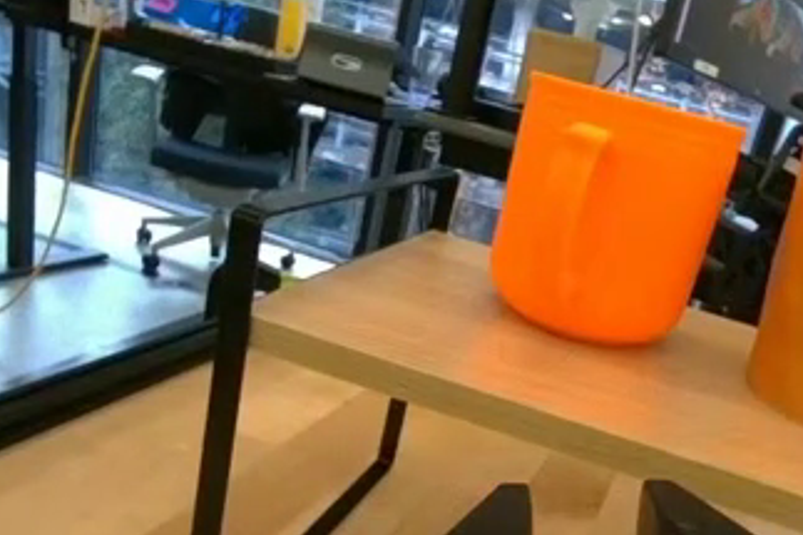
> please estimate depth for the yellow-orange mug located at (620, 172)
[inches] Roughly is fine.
11 in
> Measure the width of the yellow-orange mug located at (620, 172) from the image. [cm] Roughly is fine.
8 cm
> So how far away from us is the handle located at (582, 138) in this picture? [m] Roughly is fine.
0.28 m
